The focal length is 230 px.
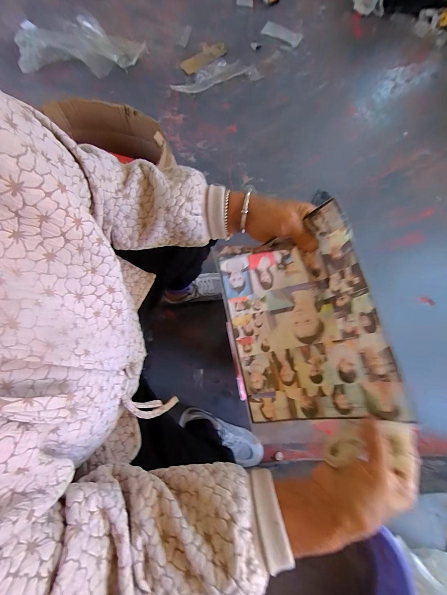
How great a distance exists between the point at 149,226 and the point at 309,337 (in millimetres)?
256

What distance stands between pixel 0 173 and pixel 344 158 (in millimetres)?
1289

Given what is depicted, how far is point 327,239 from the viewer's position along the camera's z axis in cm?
29.7

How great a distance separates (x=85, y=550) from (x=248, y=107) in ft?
4.423

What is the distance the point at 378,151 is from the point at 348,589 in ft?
4.760

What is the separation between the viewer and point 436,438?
2.375ft

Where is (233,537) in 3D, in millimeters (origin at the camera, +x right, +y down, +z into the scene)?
(8, 204, 195)

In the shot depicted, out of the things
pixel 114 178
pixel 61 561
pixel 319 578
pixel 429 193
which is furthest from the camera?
pixel 429 193

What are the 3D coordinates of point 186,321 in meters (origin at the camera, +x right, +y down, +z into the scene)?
(-0.122, 0.079, 0.766)

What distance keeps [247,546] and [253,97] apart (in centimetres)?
136.1

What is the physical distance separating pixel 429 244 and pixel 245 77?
3.442ft

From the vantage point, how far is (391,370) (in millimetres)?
236

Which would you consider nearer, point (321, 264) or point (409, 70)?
point (321, 264)

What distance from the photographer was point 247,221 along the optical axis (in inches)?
12.37

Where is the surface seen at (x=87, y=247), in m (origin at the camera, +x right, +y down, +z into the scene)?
(-0.122, -0.045, 0.206)

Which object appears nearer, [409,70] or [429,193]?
[429,193]

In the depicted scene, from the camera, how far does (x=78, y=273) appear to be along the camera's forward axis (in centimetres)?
21.3

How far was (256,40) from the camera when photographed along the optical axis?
1.021 m

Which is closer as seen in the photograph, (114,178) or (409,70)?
(114,178)

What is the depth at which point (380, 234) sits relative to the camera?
945 mm

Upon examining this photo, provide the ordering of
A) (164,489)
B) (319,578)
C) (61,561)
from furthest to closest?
(319,578) > (164,489) > (61,561)

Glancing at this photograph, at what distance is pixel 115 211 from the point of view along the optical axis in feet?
0.948

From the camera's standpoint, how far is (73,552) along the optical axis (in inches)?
6.64
